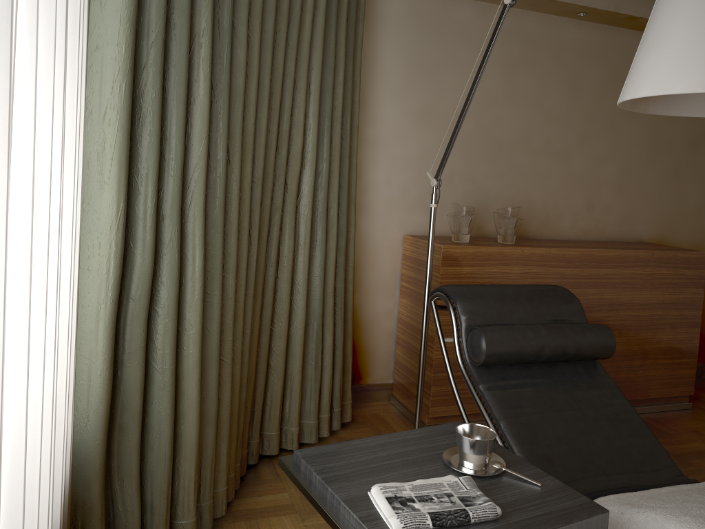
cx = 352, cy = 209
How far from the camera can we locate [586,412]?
2.04 meters

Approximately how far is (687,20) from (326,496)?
1299mm

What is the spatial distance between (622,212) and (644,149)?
41 cm

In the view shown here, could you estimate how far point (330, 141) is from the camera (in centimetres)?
266

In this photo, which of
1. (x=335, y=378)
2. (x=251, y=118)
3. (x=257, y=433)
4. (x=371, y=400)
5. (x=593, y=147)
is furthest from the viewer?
(x=593, y=147)

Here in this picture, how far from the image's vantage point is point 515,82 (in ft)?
11.1

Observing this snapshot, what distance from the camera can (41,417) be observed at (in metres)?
0.84

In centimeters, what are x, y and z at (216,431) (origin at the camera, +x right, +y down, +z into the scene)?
(-44, 71, 196)

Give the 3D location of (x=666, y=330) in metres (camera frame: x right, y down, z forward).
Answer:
(1.71, 0.66, 3.32)

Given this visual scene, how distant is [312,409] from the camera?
263 cm

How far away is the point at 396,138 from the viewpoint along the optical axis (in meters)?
3.16

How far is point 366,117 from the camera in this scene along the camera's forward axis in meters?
3.09

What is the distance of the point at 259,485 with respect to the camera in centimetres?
230

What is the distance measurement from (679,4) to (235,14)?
1258 millimetres

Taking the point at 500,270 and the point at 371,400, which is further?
the point at 371,400

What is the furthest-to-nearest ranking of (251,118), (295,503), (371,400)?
1. (371,400)
2. (295,503)
3. (251,118)

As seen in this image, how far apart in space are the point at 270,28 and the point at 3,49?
1.70 metres

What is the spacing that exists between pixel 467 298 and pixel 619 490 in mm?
759

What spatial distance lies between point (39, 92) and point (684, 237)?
4025 mm

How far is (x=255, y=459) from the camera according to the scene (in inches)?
95.2

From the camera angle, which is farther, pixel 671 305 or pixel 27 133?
pixel 671 305

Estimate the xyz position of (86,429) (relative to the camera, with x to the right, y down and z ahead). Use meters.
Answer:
(-0.69, 0.57, 1.57)

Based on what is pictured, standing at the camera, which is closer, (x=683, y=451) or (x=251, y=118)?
(x=251, y=118)
